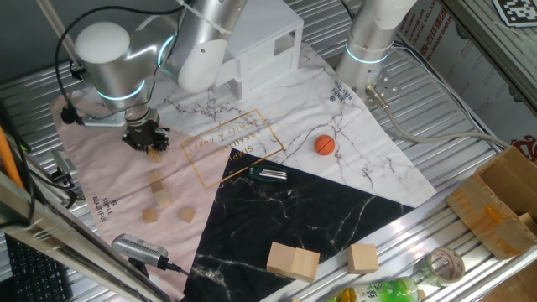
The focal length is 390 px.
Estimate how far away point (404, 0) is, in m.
0.900
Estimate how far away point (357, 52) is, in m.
1.068
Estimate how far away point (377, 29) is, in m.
0.976
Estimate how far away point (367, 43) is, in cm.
102.3
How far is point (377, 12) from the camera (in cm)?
91.8
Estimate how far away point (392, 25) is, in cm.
97.1
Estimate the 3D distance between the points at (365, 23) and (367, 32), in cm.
2.5
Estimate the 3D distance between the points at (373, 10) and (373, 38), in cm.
9.1
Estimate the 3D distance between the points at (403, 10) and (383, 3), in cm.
7.5
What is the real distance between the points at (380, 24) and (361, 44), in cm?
9.0
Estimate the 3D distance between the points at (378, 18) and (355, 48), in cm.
13.2
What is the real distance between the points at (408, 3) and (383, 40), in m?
0.116
